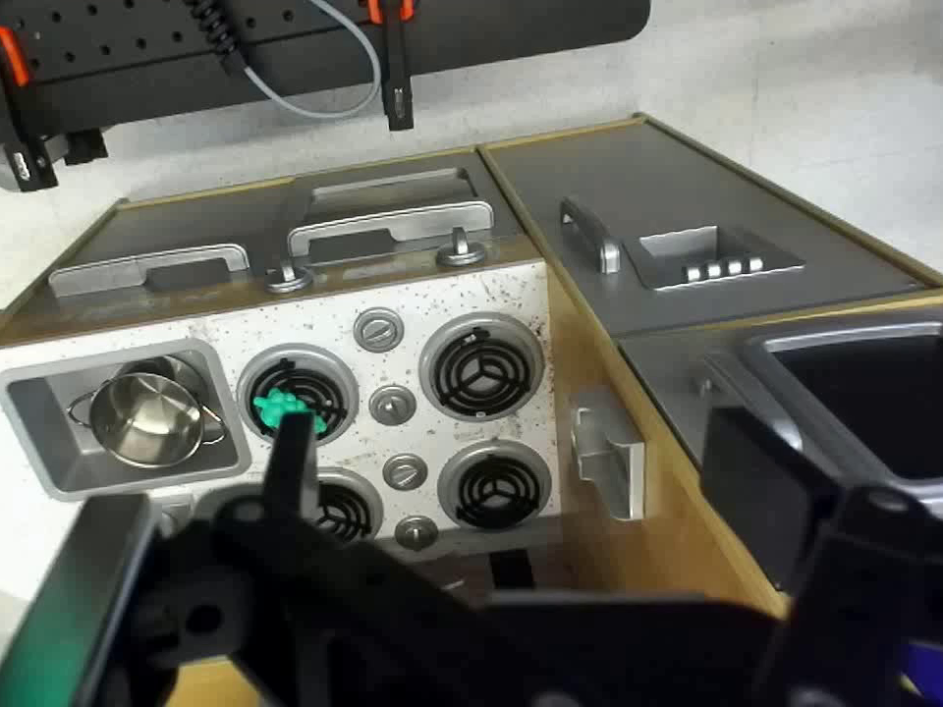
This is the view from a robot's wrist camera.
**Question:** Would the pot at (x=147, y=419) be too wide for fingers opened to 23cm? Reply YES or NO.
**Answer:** NO

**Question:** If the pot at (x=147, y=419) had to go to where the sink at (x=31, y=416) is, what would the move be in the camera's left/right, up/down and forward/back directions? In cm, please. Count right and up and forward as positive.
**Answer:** -12.6, +0.5, -1.4

